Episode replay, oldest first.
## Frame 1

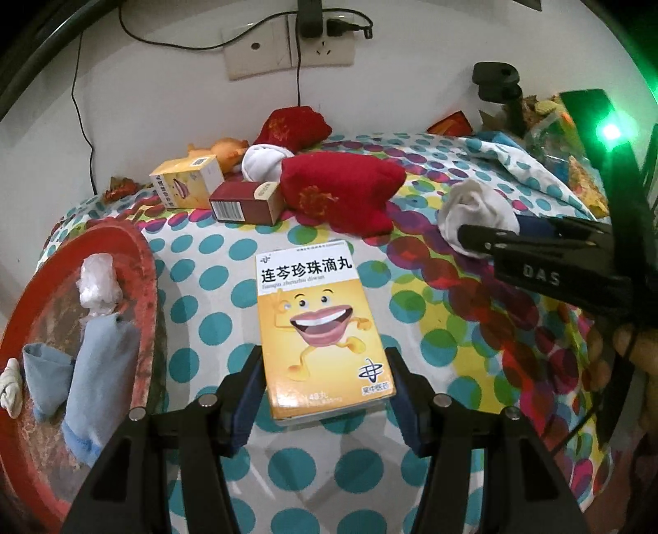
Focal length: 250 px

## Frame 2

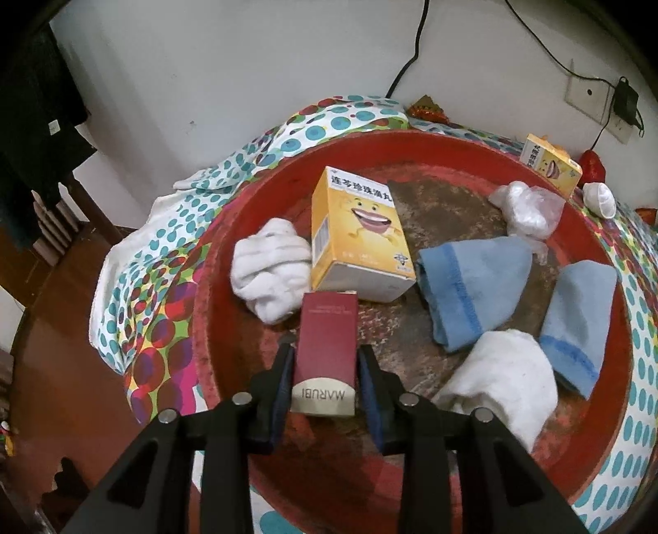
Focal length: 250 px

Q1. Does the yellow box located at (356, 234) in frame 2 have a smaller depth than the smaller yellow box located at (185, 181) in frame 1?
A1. yes

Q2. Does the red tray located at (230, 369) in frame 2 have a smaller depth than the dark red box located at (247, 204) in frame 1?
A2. yes

